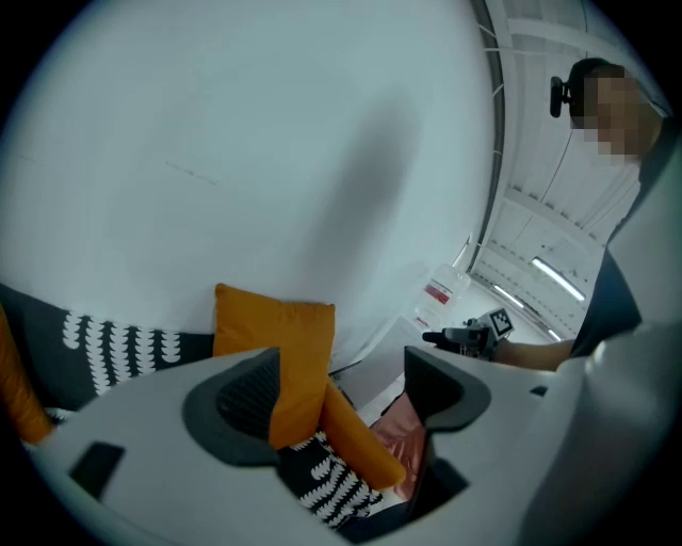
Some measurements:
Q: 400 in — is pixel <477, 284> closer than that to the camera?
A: Yep.
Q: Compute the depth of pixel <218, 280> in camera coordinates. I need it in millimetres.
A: About 307 mm from the camera.
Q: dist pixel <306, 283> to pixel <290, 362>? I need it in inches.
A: Straight line: 9.0 in.
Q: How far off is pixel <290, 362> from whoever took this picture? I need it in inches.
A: Its depth is about 14.7 in.
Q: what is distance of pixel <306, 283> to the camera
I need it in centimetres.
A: I'd say 48.1 cm.
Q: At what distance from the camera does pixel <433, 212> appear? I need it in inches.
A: Pixel <433, 212> sits about 30.7 in away.
